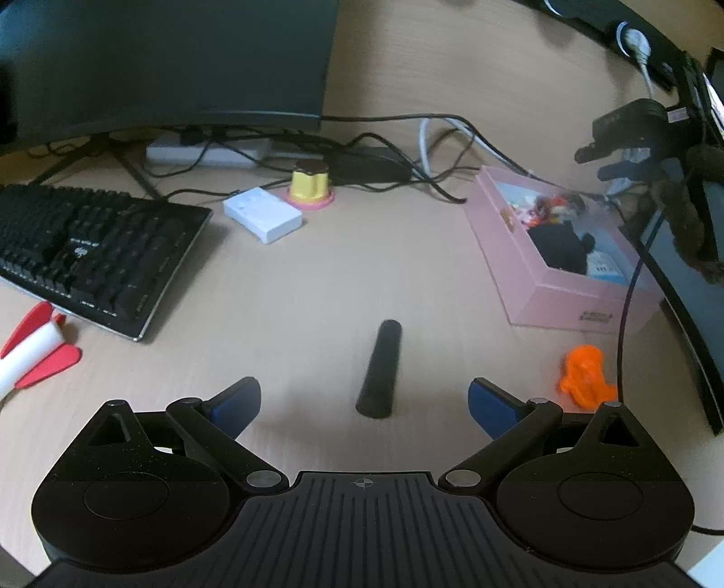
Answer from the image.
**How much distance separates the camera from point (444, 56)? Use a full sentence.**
The distance from the camera to point (444, 56) is 35.7 cm.

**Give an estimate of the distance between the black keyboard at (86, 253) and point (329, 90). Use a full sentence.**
Measured in 3D, the distance from the black keyboard at (86, 253) to point (329, 90) is 36.4 cm.

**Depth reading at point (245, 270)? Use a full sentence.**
By my estimate, point (245, 270) is 28.6 cm from the camera.

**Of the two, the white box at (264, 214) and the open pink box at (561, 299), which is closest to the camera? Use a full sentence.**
Comparing the white box at (264, 214) with the open pink box at (561, 299), the nearer to the camera is the open pink box.

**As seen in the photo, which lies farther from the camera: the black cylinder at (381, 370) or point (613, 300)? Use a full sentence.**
Comparing point (613, 300) and the black cylinder at (381, 370), the more distant object is point (613, 300).

